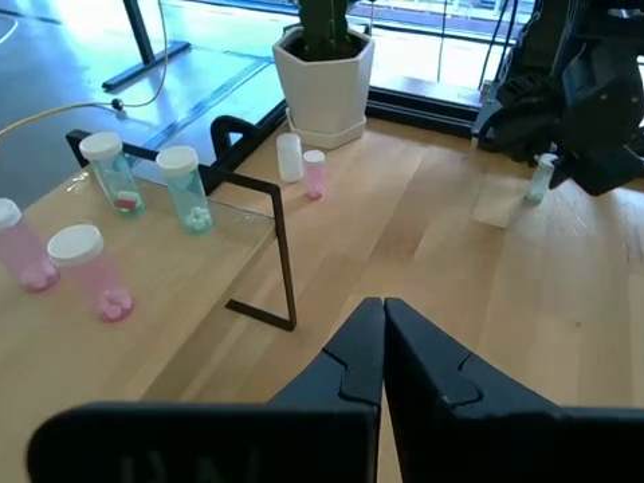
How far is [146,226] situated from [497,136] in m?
0.361

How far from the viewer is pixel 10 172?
2.133 metres

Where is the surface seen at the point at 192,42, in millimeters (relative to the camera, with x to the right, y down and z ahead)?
(-947, -1464, 3238)

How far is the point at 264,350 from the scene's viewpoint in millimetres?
428

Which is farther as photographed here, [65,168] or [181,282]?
[65,168]

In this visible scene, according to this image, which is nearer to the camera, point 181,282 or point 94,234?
point 94,234

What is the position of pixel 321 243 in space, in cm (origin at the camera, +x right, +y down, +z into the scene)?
(0.0, 0.3, 53.3)

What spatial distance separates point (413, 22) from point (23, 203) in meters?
2.725

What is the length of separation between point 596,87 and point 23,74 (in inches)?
136.40

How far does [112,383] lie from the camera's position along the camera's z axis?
0.251 meters

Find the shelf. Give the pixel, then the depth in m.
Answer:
(232, 234), 0.335 m

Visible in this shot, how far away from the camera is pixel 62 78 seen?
283.3 centimetres

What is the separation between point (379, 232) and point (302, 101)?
24.2 centimetres

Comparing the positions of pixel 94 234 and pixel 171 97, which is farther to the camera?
pixel 171 97

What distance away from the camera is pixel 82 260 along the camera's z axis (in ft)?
0.800

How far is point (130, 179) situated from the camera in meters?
0.347

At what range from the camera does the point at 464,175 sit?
62.4 centimetres

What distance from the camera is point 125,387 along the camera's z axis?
249 millimetres
